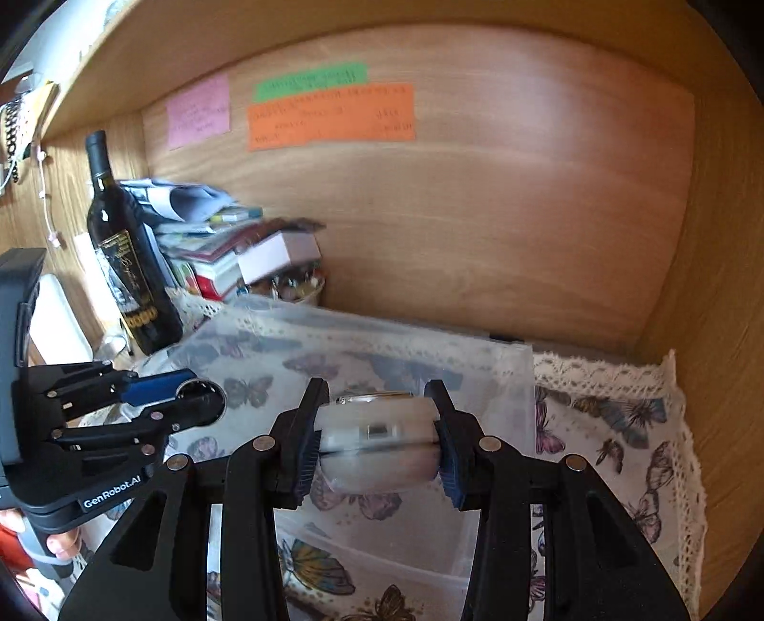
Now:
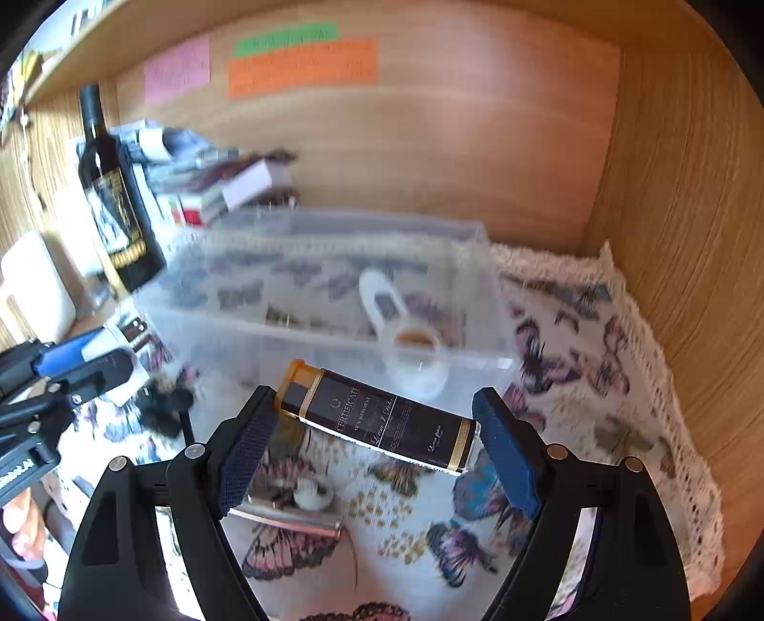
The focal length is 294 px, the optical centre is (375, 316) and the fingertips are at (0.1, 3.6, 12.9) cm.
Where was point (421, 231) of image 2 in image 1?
[460, 334]
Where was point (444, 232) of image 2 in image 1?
[486, 339]
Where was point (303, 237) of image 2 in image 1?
[322, 328]
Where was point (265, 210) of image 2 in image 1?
[284, 287]
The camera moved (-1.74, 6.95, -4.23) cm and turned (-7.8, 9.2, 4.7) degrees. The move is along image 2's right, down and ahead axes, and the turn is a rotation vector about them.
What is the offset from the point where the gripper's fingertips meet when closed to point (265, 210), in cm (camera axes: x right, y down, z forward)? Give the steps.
Same point in image 1: (284, 287)
Lens distortion: too large to triangulate
Estimated depth ≈ 26.8 cm
Right of the camera ≈ -11.1 cm
Down from the camera ≈ -10.6 cm
From the fingertips = (right, down, depth) - fingertips = (-11.1, -10.6, 26.8) - (0.1, 3.6, 12.9) = (-11.2, -14.2, 13.9) cm
Is that point where the fingertips would close? no
